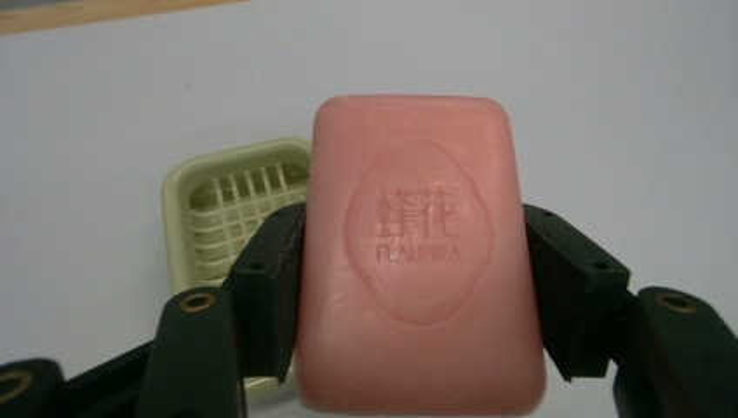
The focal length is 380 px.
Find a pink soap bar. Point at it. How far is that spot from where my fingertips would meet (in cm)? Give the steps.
Where the fingertips would meet: pixel (401, 234), depth ≈ 11.4 cm
Pink soap bar: pixel (418, 335), depth ≈ 7.3 cm
Forward = object depth - fingertip depth = 7.3 - 11.4 = -4.1 cm
Right of the fingertips ≈ 0.0 cm
Down from the fingertips ≈ 1.7 cm
Straight-line distance = sqrt(forward^2 + right^2 + down^2) = sqrt((-4.1)^2 + 0.0^2 + 1.7^2) = 4.4 cm
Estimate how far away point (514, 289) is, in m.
0.077
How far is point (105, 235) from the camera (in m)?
0.205
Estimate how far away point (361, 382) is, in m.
0.071
